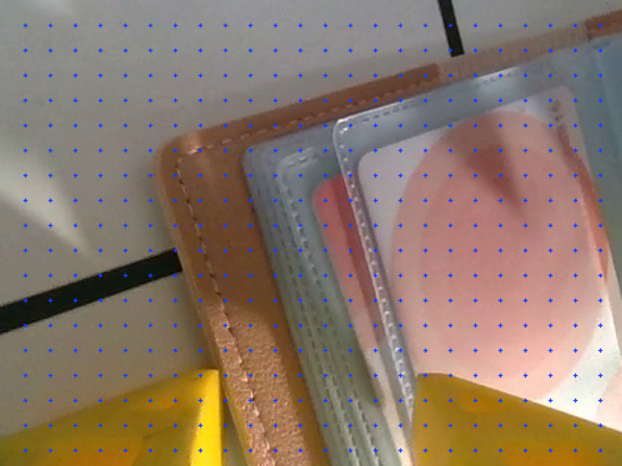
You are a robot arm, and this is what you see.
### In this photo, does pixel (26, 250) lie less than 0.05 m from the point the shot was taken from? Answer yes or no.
no

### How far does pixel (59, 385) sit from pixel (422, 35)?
About 0.09 m, straight-line.

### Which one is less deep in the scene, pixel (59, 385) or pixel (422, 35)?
Pixel (59, 385), by the look of it.

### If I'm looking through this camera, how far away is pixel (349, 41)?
0.11 m, roughly.

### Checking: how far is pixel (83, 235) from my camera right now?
It's about 0.09 m away.

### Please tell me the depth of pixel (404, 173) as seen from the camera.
Somewhere near 0.10 m.

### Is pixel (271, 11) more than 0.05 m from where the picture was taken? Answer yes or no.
yes

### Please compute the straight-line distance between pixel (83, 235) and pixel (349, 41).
Approximately 0.06 m.

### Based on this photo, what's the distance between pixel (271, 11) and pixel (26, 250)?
roughly 0.06 m

